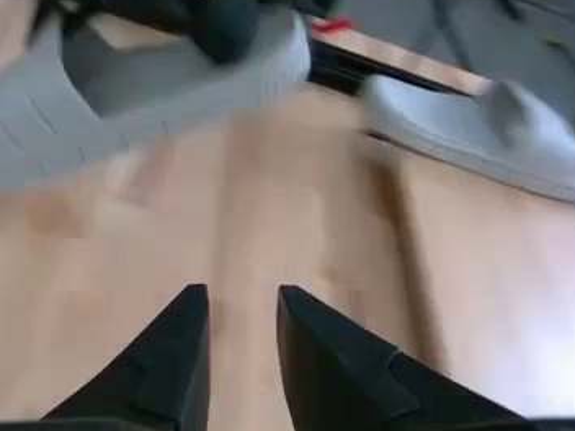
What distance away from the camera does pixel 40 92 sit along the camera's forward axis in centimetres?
27.1

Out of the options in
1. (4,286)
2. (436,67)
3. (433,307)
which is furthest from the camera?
(436,67)

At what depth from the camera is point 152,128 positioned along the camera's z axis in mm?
287

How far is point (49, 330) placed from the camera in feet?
1.005

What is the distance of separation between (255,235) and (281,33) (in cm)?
18.3

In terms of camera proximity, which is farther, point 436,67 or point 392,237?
point 436,67

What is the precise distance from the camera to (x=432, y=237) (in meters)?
0.445

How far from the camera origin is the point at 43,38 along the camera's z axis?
0.280 metres

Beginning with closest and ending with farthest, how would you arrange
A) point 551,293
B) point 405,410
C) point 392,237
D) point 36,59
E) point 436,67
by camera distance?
point 405,410 → point 36,59 → point 551,293 → point 392,237 → point 436,67

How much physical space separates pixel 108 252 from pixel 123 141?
106 mm

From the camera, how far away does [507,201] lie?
528 millimetres

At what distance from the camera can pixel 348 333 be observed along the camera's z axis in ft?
0.271

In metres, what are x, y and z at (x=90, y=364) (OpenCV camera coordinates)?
(-0.118, 0.089, 0.304)

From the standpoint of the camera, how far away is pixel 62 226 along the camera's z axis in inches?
14.27

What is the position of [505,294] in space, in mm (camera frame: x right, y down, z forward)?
(162, 60, 429)

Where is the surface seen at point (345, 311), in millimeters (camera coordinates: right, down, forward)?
(42, 73, 418)

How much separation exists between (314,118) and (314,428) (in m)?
0.529

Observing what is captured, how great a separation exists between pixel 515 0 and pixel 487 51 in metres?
1.410

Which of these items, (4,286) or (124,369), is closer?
(124,369)

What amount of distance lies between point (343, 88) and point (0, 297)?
0.472m

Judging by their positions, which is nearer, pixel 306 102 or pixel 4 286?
pixel 4 286

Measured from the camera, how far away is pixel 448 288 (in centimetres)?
41.1

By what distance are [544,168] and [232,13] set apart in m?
0.372
